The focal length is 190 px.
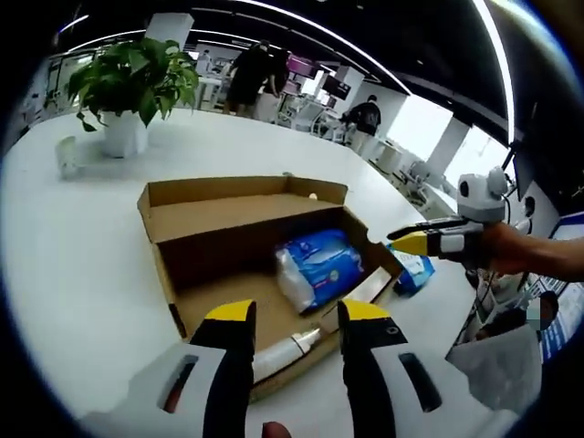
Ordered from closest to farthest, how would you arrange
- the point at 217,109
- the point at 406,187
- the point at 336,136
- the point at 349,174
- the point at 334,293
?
the point at 334,293
the point at 349,174
the point at 217,109
the point at 336,136
the point at 406,187

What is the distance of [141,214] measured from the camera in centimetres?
12.7

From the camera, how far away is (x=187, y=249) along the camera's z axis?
171 mm

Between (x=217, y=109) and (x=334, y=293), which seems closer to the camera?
(x=334, y=293)

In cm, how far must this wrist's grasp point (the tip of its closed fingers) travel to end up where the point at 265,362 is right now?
10.2

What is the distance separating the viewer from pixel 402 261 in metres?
0.370

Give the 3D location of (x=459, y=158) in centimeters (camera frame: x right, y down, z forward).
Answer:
(383.7, -142.0, 326.5)

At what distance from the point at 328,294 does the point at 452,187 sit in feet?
15.567

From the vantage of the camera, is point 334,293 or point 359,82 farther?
point 359,82

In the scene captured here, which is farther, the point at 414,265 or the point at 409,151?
the point at 409,151

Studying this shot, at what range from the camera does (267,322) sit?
21.3cm

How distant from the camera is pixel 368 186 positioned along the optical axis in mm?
756

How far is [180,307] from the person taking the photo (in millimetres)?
177

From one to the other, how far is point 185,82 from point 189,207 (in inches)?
14.16

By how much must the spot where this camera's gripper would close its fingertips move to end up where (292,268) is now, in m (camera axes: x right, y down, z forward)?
(-0.006, 0.015, 0.118)

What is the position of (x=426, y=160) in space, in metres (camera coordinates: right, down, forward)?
(3.264, -1.472, 4.005)

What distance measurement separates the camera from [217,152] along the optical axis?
49.2 cm

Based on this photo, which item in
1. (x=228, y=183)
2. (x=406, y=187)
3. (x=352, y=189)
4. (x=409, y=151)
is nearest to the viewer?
(x=228, y=183)

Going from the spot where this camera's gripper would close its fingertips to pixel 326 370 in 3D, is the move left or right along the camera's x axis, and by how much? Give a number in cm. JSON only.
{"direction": "right", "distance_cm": 3.7}

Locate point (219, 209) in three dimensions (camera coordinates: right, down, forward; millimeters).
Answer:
(-112, -12, 257)

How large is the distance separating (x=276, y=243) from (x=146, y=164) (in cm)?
36.6

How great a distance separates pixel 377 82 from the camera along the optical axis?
5015 mm

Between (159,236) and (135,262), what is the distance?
0.342 feet

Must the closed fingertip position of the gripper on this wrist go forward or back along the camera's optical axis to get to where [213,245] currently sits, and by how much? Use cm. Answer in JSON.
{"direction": "forward", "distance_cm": 7.1}

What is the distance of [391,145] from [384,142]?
1.638 ft

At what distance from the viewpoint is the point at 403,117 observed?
176.73 inches

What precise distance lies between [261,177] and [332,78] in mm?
3892
